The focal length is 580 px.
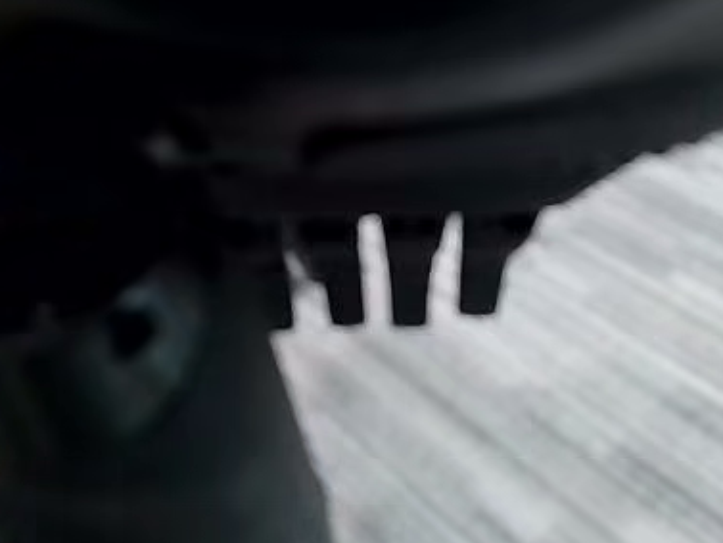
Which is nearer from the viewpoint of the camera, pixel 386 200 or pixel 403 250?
pixel 386 200

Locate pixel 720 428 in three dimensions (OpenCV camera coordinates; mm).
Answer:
(325, 142, 495)

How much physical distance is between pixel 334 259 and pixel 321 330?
0.56 meters

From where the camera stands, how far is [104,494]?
6.2 cm

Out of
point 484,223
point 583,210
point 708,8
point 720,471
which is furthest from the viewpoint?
point 583,210

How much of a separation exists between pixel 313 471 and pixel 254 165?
0.146 feet

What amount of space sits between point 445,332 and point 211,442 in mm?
561

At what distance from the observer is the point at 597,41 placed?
5.1 cm

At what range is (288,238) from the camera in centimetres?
10.3

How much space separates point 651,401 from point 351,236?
52.1 centimetres

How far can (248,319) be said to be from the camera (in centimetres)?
7.2

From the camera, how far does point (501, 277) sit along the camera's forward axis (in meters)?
0.12

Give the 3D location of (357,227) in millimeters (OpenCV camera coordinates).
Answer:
(-1, -7, 98)

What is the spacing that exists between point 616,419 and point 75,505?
0.55 metres

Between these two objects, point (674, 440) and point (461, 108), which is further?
point (674, 440)

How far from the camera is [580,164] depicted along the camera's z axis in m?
0.06

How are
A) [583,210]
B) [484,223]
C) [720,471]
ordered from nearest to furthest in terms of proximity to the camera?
[484,223], [720,471], [583,210]

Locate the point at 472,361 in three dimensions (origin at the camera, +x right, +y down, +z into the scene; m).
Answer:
(0.116, 0.093, 0.590)

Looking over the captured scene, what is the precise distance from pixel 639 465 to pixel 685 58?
1.756 ft

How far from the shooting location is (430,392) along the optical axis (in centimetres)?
58.8

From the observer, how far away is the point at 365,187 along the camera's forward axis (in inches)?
2.63

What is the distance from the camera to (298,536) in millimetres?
77

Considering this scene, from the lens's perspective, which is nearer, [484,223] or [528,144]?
[528,144]
